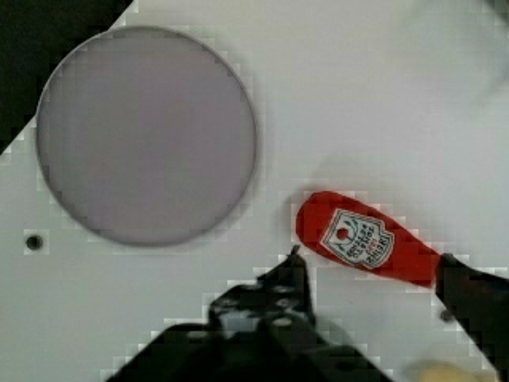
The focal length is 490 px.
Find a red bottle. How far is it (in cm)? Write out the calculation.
Pixel: (368, 242)
Edge pixels: (357, 268), (379, 212)
Apparent span = √((379 - 357)² + (268 - 212)²) = 60 px
True span ≈ 6.4 cm
Depth = focal length × true span / apparent span = 490 × 6.4 / 60 = 52.3 cm
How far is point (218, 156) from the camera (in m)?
0.523
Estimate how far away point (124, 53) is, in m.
0.502
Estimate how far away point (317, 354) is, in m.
0.090
